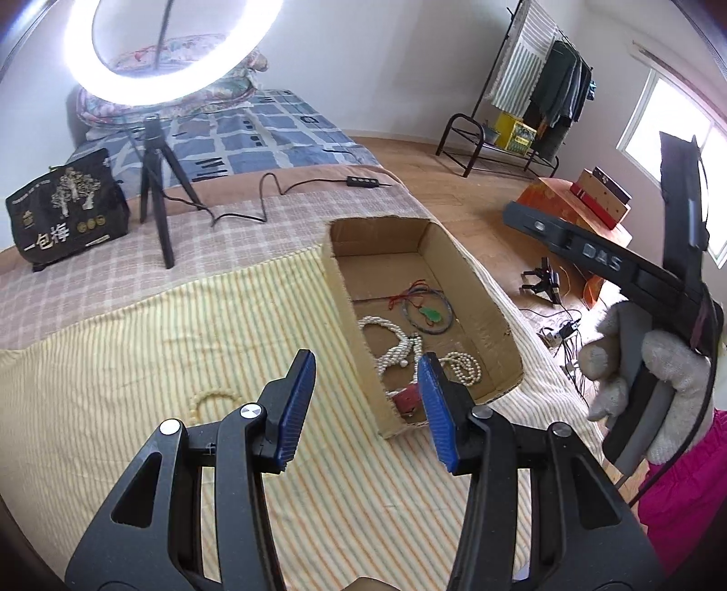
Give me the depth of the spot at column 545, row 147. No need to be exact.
Approx. 1813 mm.
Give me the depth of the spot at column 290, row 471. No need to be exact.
Approx. 203 mm.
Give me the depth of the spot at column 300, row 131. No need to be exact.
Approx. 765 mm.
